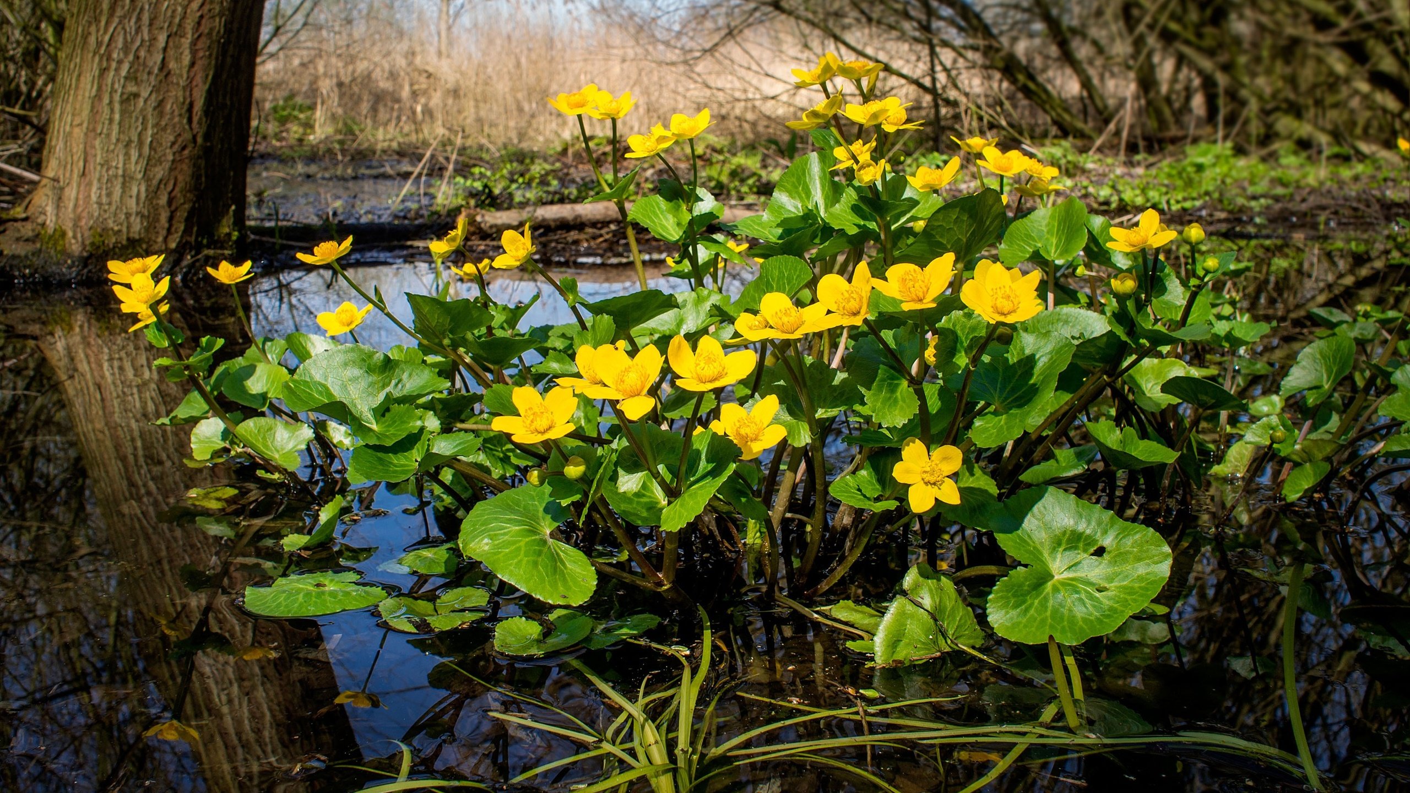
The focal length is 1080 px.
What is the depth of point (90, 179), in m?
1.760
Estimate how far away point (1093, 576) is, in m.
0.605
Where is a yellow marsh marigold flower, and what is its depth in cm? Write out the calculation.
Location: (781, 319)
Edges: (735, 324), (825, 315)
Apparent span = √((825 - 735)² + (324 - 315)²) = 90 px
Real span ≈ 4.6 cm
Distance = focal length × real span / apparent span = 1080 × 4.6 / 90 = 55.2 cm
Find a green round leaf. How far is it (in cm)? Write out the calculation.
Location: (1072, 569)
Edges: (994, 585), (1169, 562)
Apparent span = √((1169 - 994)² + (585 - 562)²) = 177 px
Real span ≈ 9.9 cm
Distance = focal length × real span / apparent span = 1080 × 9.9 / 177 = 60.4 cm
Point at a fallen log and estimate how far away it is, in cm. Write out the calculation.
Location: (562, 216)
Edges: (460, 216), (756, 211)
Apparent span = √((756 - 460)² + (216 - 211)²) = 296 px
Real span ≈ 64.9 cm
Distance = focal length × real span / apparent span = 1080 × 64.9 / 296 = 236.8 cm
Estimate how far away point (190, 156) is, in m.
1.809
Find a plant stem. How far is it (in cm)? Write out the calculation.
Location: (1292, 675)
Edges: (1295, 559), (1314, 788)
Apparent span = √((1314 - 1295)² + (788 - 559)²) = 230 px
Real span ≈ 12.5 cm
Distance = focal length × real span / apparent span = 1080 × 12.5 / 230 = 58.7 cm
